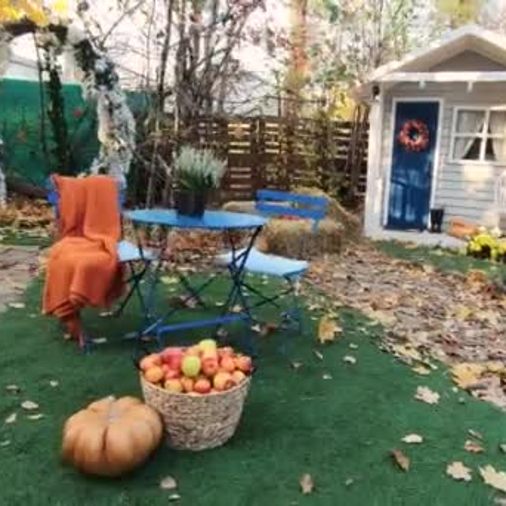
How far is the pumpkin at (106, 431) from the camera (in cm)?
204.5
